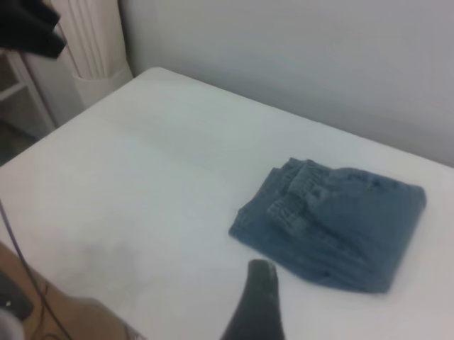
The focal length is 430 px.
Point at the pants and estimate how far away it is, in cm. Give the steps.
Position in the image: (333, 224)
Edge pixels: (249, 201), (406, 246)
Size in the image = sqrt((406 - 249)^2 + (246 - 201)^2) = 163 px
Actual size: about 26.5 cm
Depth = focal length * actual size / size in the image = 430 * 26.5 / 163 = 69.9 cm
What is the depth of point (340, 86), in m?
0.954
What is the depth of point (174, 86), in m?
1.050
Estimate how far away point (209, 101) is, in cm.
102.8
